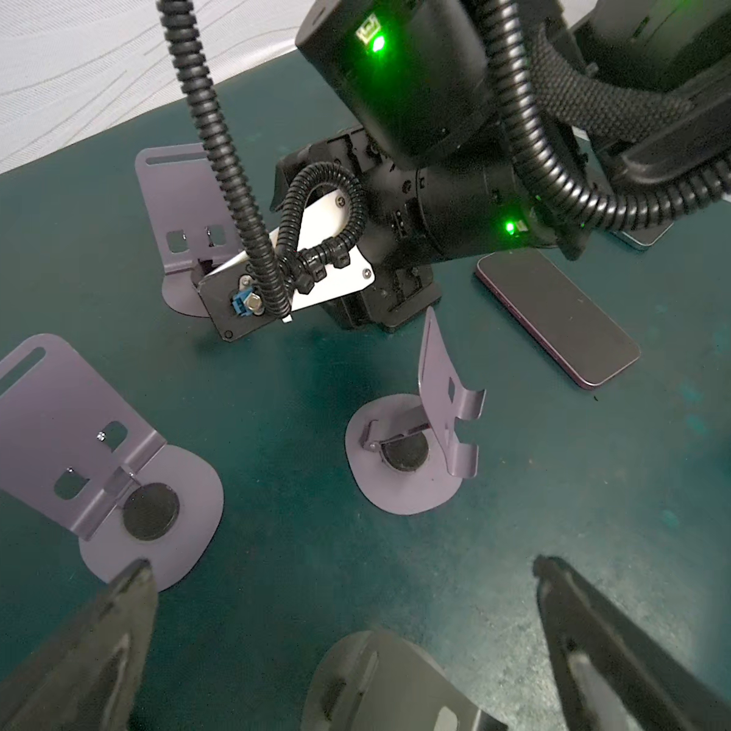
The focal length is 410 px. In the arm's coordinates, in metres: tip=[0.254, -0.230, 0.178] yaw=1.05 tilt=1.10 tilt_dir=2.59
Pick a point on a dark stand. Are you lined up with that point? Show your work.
Dark stand: pixel (375, 684)
Where the gripper would land if lowered straight down: (324, 638)
Gap right in the image ≈ 0.016 m
Gap up in the image ≈ -0.018 m
Image right, in the arm's axes = (cos(yaw), sin(yaw)) = (cos(1.05), sin(1.05)) = (0.498, 0.867)
Image up, in the arm's axes = (-sin(yaw), cos(yaw)) = (-0.867, 0.498)
Move = gap right × image right + gap up × image up = 0.016 × (0.498, 0.867) + (-0.018) × (-0.867, 0.498) = (0.024, 0.005) m
Goal = tip + move = (0.254, -0.230) + (0.024, 0.005) = (0.278, -0.225) m
Distance to move = √(0.024² + 0.005²) = 0.025 m
Lined up (within 0.02 m)? 0.025 ≥ 0.02, so no
